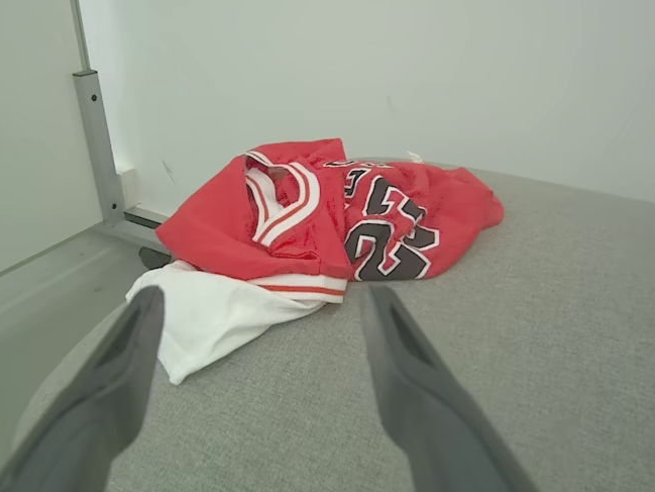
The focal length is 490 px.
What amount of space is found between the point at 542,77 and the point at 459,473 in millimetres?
707

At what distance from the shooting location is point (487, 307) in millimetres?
327

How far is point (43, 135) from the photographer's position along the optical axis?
0.845 m

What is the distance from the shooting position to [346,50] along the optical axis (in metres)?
0.769

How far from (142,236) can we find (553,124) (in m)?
0.765

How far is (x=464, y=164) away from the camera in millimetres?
756

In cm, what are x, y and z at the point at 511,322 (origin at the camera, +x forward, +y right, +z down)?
(31.4, 11.2, 4.8)

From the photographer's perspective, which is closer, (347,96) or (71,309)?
(347,96)

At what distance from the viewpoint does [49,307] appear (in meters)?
0.942

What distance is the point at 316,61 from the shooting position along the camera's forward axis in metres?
0.793

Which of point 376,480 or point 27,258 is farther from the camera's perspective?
point 27,258

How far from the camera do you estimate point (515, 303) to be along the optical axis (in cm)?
33.1

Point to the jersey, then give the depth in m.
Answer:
(336, 219), 0.364 m

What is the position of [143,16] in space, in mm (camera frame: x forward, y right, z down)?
(891, -341, -428)

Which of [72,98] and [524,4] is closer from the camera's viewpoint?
[524,4]

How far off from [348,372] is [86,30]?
36.32 inches

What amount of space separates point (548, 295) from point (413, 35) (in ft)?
1.664

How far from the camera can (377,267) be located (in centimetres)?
34.6
